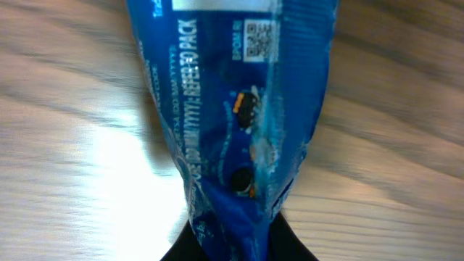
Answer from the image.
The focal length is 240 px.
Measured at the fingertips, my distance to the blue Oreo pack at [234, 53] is 67 mm.
